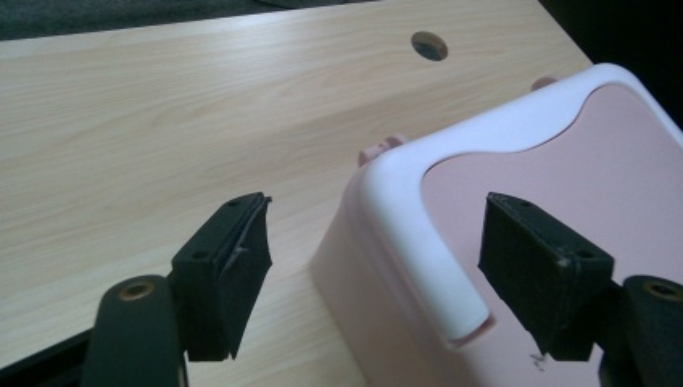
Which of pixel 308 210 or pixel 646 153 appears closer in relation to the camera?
pixel 646 153

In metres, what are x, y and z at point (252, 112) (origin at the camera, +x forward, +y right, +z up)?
(0.325, -0.084, 0.076)

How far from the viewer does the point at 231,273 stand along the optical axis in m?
0.074

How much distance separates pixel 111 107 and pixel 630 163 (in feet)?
1.225

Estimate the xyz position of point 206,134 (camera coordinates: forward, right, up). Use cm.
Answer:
(30.4, -11.8, 5.1)

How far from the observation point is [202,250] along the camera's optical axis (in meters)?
0.071

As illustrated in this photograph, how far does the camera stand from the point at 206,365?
0.232 meters

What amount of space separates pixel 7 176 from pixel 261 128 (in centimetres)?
18.8

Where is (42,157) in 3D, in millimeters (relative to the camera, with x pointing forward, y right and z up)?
(262, -226, 27)

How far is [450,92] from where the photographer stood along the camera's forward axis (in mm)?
403

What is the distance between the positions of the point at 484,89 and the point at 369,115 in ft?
0.533

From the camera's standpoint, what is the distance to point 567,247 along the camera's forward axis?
72 mm

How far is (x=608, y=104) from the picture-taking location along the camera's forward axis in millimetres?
205

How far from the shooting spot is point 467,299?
0.437 ft

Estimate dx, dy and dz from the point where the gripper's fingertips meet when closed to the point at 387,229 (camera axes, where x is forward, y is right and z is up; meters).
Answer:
(0.030, 0.009, -0.007)

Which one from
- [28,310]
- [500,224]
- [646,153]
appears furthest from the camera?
[28,310]

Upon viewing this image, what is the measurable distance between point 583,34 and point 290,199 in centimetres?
54.7

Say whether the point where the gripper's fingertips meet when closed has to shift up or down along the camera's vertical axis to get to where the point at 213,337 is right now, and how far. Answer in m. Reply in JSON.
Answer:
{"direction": "down", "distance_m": 0.022}

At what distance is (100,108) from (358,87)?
23.7cm

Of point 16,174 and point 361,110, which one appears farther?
point 361,110

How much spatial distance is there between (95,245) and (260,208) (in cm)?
21.9

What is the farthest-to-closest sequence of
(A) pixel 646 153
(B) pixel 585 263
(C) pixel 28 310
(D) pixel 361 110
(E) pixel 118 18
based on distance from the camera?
(E) pixel 118 18
(D) pixel 361 110
(C) pixel 28 310
(A) pixel 646 153
(B) pixel 585 263

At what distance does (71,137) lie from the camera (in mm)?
273

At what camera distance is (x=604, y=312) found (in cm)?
6.9

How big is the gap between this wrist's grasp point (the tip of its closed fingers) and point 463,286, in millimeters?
52

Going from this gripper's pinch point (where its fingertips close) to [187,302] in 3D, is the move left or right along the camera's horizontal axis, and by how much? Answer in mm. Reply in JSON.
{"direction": "left", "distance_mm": 40}

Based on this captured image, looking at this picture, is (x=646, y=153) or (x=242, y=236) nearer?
(x=242, y=236)
